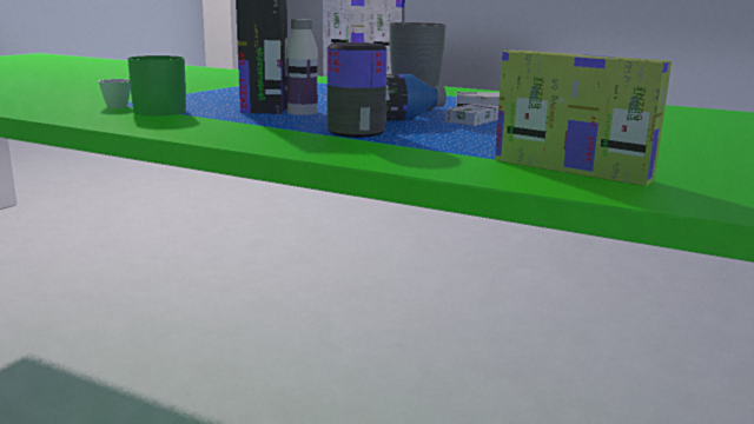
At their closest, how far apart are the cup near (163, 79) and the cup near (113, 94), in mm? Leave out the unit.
22
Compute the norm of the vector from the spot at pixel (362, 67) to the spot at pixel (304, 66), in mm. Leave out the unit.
183
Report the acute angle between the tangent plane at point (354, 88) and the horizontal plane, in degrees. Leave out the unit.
90
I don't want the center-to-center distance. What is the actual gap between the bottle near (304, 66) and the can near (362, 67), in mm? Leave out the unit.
109
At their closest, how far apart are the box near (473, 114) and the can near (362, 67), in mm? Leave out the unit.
113
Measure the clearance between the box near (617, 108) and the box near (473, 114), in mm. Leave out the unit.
182
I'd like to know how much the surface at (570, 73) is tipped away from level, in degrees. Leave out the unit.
90
